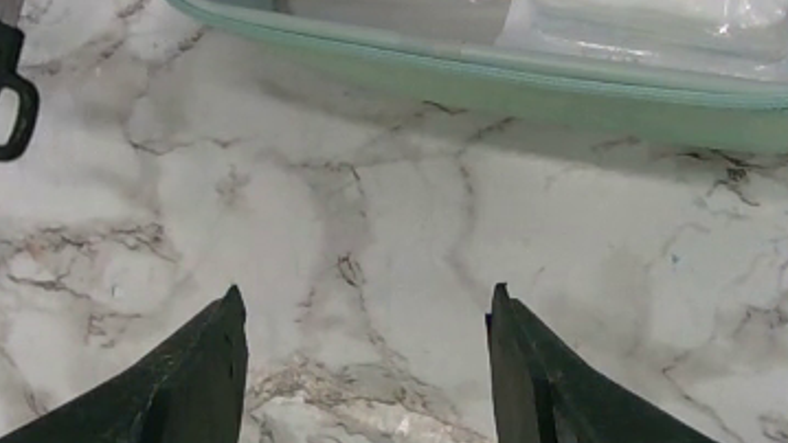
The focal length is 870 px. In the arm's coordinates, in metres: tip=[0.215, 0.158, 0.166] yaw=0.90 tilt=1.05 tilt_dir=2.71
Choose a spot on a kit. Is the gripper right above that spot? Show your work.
Kit: at (571, 95)
Where the gripper would land: (559, 318)
Error right in the picture ≈ 0.020 m
Error up in the picture ≈ 0.059 m
Picture right, in the arm's axes = (cos(yaw), sin(yaw)) = (cos(0.90), sin(0.90)) = (0.622, 0.783)
Picture up, in the arm's axes = (-sin(yaw), cos(yaw)) = (-0.783, 0.622)
Move = error right × picture right + error up × picture up = 0.020 × (0.622, 0.783) + 0.059 × (-0.783, 0.622) = (-0.034, 0.052) m
Goal = tip + move = (0.215, 0.158) + (-0.034, 0.052) = (0.181, 0.210) m
Length of the move = √((-0.034)² + 0.052²) = 0.062 m
Lined up (within 0.02 m)? 0.062 ≥ 0.02, so no
